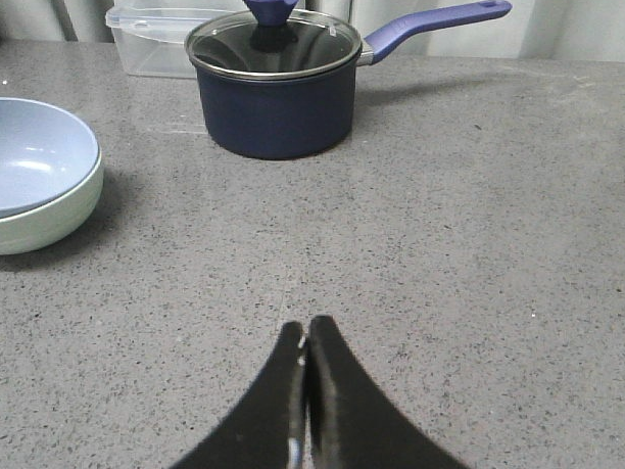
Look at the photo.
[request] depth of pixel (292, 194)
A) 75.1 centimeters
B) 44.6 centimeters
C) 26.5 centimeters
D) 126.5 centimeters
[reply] B
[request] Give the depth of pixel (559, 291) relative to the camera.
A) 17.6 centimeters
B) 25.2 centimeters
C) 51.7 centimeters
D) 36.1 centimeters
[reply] D
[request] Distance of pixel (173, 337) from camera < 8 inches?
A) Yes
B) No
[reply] B
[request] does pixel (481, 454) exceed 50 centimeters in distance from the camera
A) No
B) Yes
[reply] A
